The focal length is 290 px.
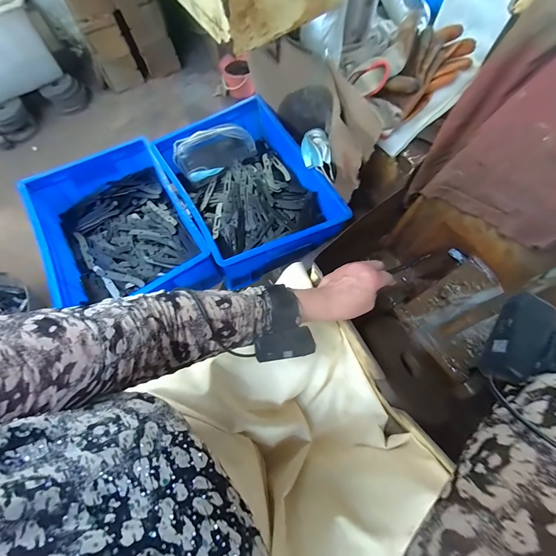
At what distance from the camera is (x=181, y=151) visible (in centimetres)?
71.7

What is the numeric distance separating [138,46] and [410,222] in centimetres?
202.6

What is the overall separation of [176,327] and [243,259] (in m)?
0.280

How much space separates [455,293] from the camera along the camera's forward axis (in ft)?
1.596

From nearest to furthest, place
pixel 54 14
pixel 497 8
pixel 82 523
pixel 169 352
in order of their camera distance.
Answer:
pixel 82 523, pixel 169 352, pixel 497 8, pixel 54 14

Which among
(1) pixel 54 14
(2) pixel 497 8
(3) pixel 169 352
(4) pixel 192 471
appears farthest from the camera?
(1) pixel 54 14

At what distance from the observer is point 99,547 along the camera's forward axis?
0.154 metres

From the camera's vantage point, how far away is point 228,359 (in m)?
0.427

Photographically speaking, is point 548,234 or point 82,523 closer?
point 82,523

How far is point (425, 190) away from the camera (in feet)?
1.526

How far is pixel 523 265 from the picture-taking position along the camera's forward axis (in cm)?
40.2

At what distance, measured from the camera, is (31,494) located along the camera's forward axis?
150 mm

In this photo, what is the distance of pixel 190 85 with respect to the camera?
5.857 feet

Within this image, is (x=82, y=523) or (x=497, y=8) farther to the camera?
(x=497, y=8)

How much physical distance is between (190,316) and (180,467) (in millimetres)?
139

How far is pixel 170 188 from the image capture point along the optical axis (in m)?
0.655

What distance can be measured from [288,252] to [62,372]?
0.459m

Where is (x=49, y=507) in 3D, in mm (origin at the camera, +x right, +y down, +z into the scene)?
(-123, 123, 154)

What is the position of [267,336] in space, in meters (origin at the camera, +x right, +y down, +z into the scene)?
(-0.014, 0.072, 0.354)

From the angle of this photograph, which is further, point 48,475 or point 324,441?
point 324,441

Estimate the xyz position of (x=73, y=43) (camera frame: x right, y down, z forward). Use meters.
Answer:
(-1.214, -1.387, 1.699)

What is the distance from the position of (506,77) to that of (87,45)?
2204 mm

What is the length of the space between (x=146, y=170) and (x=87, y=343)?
659 millimetres
